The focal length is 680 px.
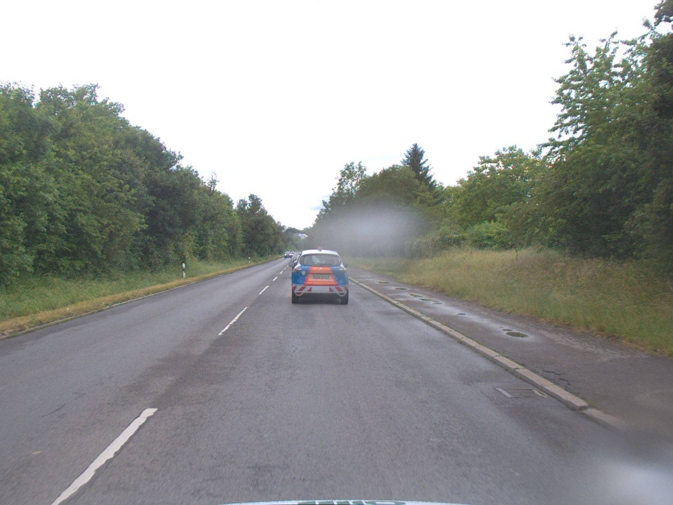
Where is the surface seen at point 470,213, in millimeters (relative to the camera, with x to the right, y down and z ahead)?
(10394, -2907, 52958)

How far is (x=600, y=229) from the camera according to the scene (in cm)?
2245

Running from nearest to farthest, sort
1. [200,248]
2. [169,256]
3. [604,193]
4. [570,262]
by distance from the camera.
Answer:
[604,193] < [570,262] < [169,256] < [200,248]

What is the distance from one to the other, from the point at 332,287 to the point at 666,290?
8.35 metres

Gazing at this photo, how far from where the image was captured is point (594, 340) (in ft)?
36.7

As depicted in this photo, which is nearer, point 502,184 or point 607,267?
point 607,267

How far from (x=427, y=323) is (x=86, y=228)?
19290mm

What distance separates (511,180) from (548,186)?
25859 millimetres

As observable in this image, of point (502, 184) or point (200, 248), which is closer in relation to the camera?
point (502, 184)

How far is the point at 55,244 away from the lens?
91.5 feet

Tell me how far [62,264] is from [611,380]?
2541 centimetres

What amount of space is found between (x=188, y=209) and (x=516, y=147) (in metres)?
25.0

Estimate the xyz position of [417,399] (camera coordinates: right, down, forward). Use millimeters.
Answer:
(853, 1480, 7215)

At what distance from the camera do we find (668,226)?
13788 millimetres

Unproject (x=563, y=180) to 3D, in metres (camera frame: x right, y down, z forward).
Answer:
(7.83, -2.37, 23.63)

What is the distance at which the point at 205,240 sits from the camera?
65148mm

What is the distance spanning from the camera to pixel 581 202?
2530 centimetres

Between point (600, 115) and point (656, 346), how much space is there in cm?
1202

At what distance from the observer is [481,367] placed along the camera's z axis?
931 centimetres

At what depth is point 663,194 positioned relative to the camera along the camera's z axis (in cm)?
1374

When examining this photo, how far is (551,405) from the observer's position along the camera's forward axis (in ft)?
23.4

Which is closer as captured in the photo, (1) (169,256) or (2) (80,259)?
(2) (80,259)

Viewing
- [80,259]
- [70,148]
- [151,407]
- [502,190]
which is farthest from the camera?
[502,190]
